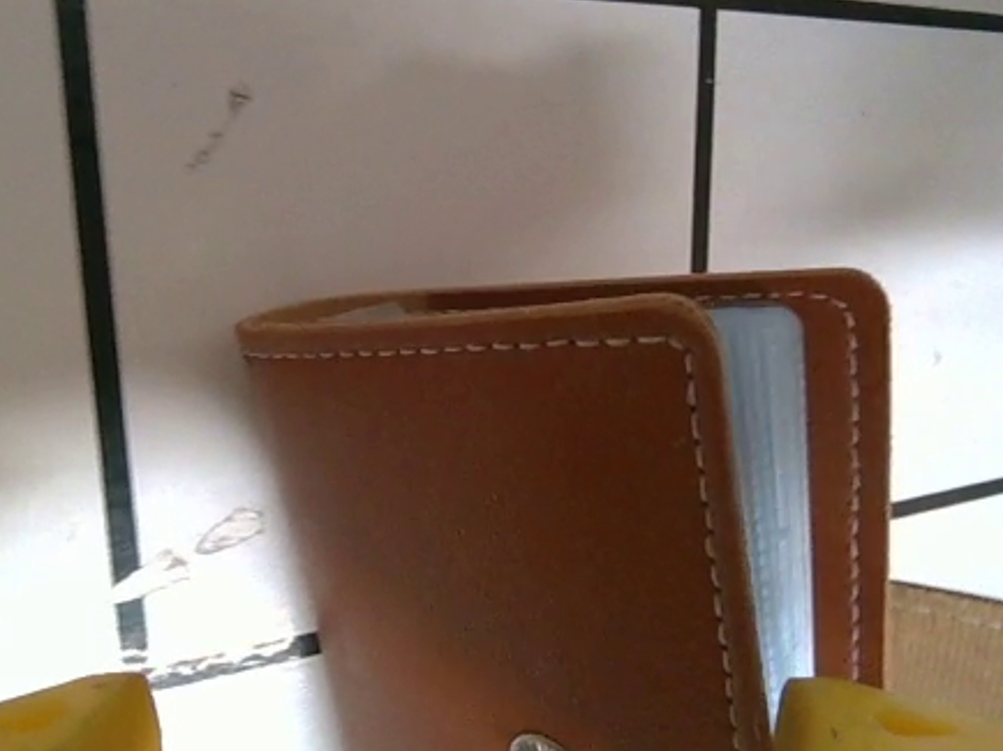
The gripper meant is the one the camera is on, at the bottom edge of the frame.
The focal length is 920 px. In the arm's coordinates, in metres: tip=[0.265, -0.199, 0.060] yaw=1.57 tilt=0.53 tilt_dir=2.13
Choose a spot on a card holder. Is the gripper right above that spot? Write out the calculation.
Card holder: pixel (525, 567)
Where the gripper would land: (375, 623)
Gap right in the picture ~ 0.008 m
Gap up in the picture ~ 0.014 m
Picture right, in the arm's axes = (cos(yaw), sin(yaw)) = (cos(1.57), sin(1.57)) = (0.001, 1.000)
Picture up, in the arm's axes = (-sin(yaw), cos(yaw)) = (-1.000, 0.001)
Move = gap right * picture right + gap up * picture up = 0.008 * (0.001, 1.000) + 0.014 * (-1.000, 0.001) = (-0.014, 0.008) m
Goal = tip + move = (0.265, -0.199) + (-0.014, 0.008) = (0.251, -0.191) m
Length of the move = sqrt((-0.014)**2 + 0.008**2) = 0.016 m
Lined up (within 0.02 m)? 0.016 < 0.02, so yes
